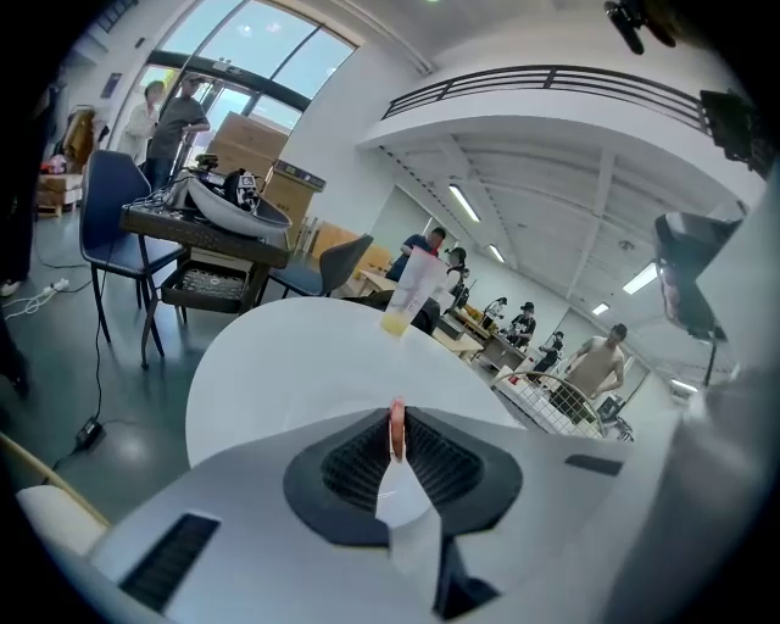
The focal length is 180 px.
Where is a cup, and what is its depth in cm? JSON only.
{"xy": [423, 273], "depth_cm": 32.0}
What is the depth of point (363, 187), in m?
3.27
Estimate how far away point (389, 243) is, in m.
4.35
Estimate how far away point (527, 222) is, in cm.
264.2
